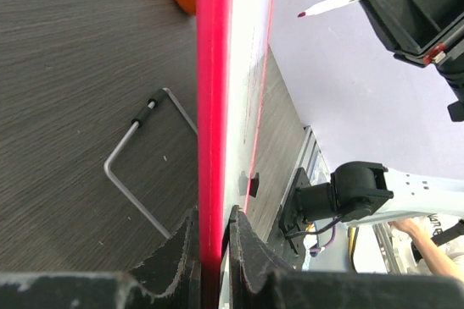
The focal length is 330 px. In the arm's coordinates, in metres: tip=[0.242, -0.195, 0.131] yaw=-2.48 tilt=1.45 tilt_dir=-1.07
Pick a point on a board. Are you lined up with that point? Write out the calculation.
Board: pixel (233, 0)
Spot straight below the gripper: (61, 257)
Error right in the image ≈ -0.079 m, after correcting for the viewing angle (in raw pixels, the point is right of the landing spot)
Error up in the image ≈ 0.004 m
Image right, in the arm's axes = (cos(yaw), sin(yaw)) = (cos(-2.48), sin(-2.48)) = (-0.789, -0.614)
Image up, in the arm's axes = (-sin(yaw), cos(yaw)) = (0.614, -0.789)
Move = error right · image right + error up · image up = -0.079 · (-0.789, -0.614) + 0.004 · (0.614, -0.789) = (0.065, 0.045) m
Goal = tip + move = (0.242, -0.195) + (0.065, 0.045) = (0.307, -0.150) m
Distance to move = √(0.065² + 0.045²) = 0.079 m
Lined up (within 0.02 m)? 0.079 ≥ 0.02, so no
